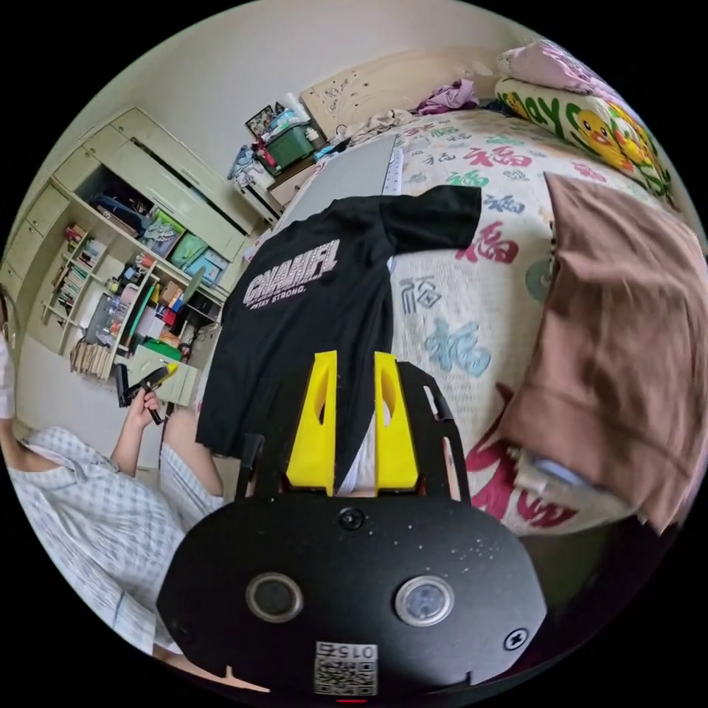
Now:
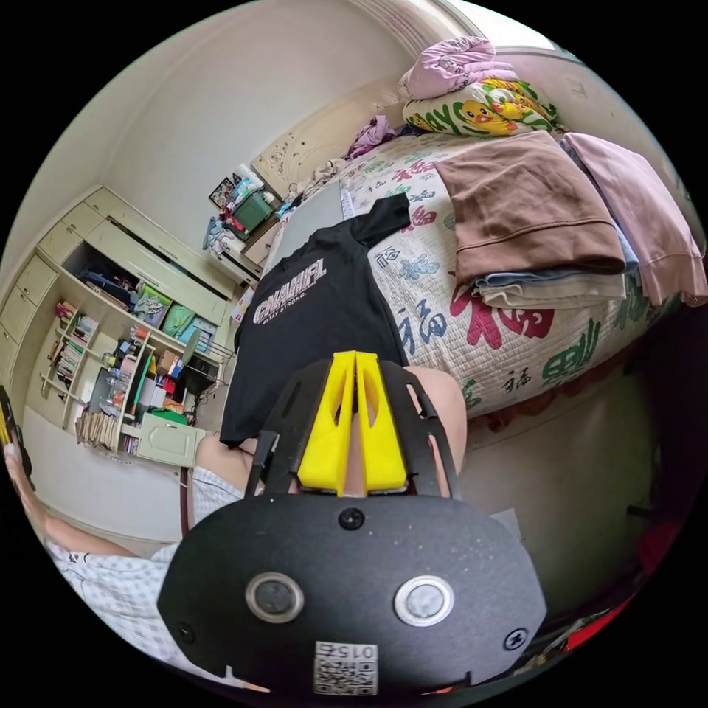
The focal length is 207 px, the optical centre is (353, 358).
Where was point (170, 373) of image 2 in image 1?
[171, 306]
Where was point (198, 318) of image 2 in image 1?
[211, 250]
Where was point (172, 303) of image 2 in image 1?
[185, 232]
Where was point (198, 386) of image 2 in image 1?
[199, 321]
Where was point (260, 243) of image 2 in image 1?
[290, 182]
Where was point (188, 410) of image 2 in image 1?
[185, 342]
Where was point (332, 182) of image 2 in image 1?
[388, 135]
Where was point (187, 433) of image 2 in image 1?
[179, 369]
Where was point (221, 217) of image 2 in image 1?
[253, 147]
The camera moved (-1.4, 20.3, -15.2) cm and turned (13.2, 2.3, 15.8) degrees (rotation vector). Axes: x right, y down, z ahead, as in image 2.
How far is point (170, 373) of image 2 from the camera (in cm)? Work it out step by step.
Match in image 1: (171, 306)
Lens distortion: too large to triangulate
Estimated depth ~ 170.9 cm
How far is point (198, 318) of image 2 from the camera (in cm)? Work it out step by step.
Match in image 1: (211, 250)
Lens distortion: too large to triangulate
Estimated depth ~ 214.2 cm
